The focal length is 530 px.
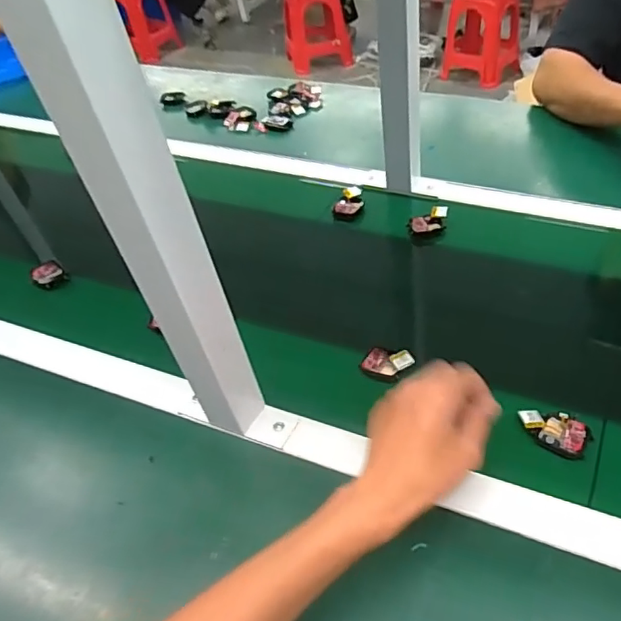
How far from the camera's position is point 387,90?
68.5 centimetres

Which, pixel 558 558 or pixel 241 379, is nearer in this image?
pixel 558 558

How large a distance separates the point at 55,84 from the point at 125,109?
3.3cm

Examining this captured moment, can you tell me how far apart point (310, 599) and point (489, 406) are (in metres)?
0.205

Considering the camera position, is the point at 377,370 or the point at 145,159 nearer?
the point at 145,159

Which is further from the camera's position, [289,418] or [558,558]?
[289,418]

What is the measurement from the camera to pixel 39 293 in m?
0.798

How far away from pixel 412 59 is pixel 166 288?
45.6 centimetres

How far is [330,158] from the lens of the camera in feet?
2.972

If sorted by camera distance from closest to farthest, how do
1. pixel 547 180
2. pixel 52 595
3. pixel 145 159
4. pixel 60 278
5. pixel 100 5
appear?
pixel 100 5
pixel 145 159
pixel 52 595
pixel 60 278
pixel 547 180

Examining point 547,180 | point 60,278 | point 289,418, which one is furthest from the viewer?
point 547,180

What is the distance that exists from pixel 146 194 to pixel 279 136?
66.7 centimetres

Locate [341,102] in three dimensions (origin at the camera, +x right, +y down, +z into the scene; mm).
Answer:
(65, -371, 1009)

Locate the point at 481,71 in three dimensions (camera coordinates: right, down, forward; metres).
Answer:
(0.850, -1.154, 2.630)

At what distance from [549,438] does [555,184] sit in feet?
1.616

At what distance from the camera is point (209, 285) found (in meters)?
0.416

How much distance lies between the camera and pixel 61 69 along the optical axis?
29.8 centimetres

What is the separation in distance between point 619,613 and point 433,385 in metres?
0.211

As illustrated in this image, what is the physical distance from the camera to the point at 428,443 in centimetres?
36.7

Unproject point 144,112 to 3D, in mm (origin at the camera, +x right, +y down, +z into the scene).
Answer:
(-89, -109, 330)

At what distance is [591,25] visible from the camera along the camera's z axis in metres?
0.851

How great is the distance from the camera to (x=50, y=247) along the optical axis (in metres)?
1.473

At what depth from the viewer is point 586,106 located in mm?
783
